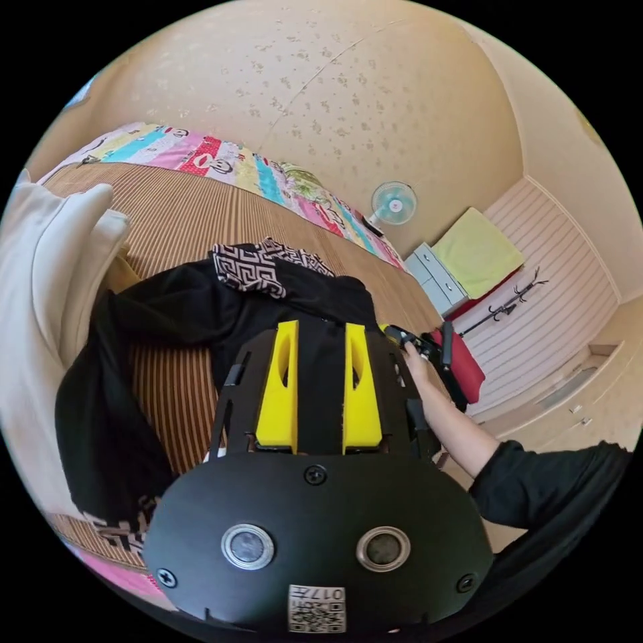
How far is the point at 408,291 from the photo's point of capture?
109.1 cm

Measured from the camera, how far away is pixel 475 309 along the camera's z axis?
210.7cm

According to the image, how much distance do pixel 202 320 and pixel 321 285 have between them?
1.001ft

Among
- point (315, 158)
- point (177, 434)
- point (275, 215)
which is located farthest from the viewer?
point (315, 158)

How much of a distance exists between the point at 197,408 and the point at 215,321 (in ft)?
0.42

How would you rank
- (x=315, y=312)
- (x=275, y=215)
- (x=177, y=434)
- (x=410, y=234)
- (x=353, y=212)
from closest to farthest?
(x=177, y=434), (x=315, y=312), (x=275, y=215), (x=353, y=212), (x=410, y=234)

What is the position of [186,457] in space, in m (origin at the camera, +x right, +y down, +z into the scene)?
(-0.160, 0.148, 0.152)

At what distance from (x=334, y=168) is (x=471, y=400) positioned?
1823 millimetres

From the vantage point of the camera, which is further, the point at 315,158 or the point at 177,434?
the point at 315,158

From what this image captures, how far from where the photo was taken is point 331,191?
137.3 centimetres

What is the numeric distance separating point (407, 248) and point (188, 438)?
2668mm

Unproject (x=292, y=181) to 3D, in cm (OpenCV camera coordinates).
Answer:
(-20.2, -90.9, 95.4)

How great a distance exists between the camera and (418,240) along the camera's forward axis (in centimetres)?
213.6

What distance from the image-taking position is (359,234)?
3.758 feet

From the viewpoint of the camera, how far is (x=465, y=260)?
6.280 ft

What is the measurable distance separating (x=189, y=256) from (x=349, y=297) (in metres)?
0.43

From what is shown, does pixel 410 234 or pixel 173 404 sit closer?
pixel 173 404

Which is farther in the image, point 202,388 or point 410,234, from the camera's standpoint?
point 410,234

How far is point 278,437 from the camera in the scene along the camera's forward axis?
0.06 meters

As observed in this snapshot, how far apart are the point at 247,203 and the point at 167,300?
513 mm

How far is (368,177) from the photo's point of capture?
4.334 feet

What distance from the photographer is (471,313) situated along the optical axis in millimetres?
2146

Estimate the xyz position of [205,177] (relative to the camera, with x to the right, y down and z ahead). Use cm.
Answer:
(-43.0, -54.2, 46.5)
